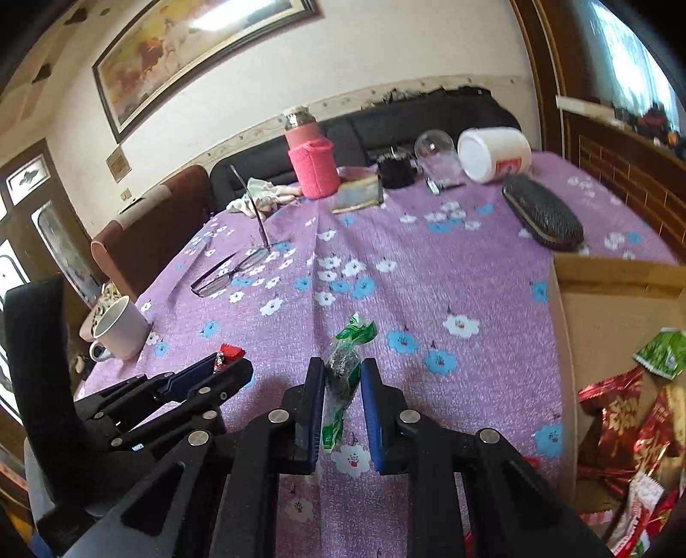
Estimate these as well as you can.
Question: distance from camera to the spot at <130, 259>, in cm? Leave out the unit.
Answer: 104.2

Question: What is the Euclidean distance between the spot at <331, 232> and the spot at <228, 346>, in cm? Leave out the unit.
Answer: 22.1

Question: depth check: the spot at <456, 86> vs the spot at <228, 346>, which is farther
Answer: spot at <456, 86>

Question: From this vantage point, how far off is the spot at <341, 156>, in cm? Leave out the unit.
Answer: 123.0

